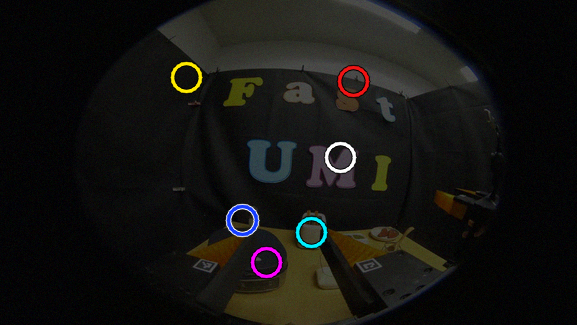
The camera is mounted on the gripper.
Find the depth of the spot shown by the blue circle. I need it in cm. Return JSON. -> {"result_cm": 91.3}
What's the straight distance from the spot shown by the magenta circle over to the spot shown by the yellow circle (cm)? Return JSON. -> {"result_cm": 135.8}
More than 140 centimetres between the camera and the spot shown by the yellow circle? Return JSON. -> {"result": false}
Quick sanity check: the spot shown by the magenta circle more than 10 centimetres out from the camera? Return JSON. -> {"result": true}
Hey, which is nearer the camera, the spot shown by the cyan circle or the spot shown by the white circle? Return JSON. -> {"result": "spot shown by the cyan circle"}
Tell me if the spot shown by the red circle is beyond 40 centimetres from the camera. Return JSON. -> {"result": true}
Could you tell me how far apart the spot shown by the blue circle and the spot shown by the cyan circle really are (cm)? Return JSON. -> {"result_cm": 53.8}
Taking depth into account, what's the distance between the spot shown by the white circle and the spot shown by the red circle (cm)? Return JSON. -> {"result_cm": 76.3}
